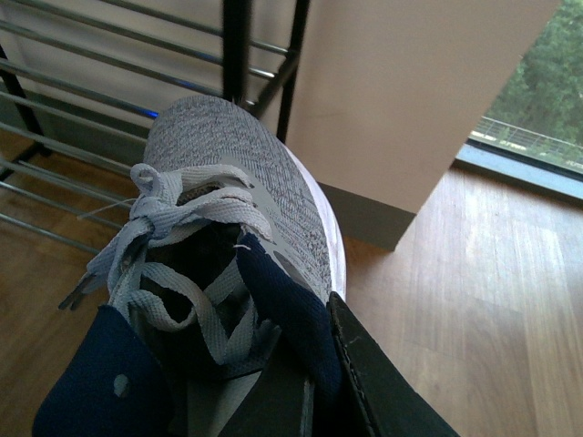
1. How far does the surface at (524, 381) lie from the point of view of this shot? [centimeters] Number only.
61.4
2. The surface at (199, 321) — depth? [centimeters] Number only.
10.5
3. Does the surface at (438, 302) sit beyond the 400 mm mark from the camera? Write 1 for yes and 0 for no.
1
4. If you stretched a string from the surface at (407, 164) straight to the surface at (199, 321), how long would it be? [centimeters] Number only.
50.6
